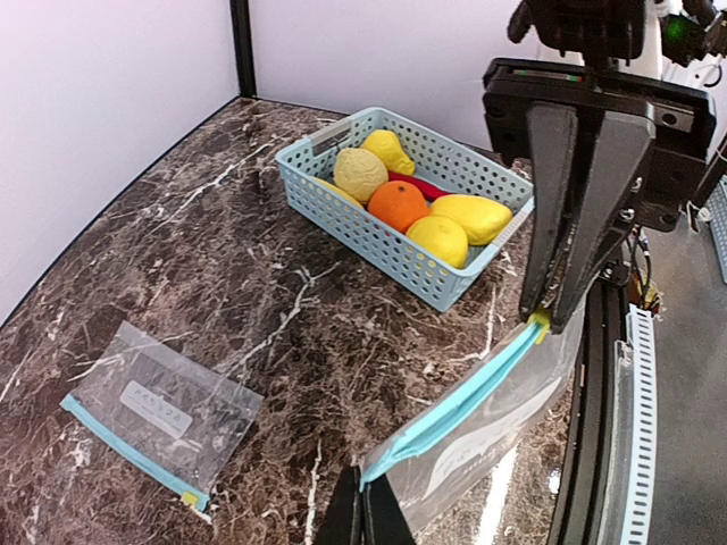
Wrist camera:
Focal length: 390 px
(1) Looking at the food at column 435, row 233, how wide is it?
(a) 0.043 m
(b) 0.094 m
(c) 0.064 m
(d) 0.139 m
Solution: (c)
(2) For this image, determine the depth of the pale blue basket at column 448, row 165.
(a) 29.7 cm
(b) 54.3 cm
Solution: (b)
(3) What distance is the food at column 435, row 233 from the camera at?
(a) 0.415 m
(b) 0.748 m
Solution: (a)
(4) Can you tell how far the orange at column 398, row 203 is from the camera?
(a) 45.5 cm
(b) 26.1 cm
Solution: (a)
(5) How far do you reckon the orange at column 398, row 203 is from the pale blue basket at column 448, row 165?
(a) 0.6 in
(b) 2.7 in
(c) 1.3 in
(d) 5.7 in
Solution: (d)
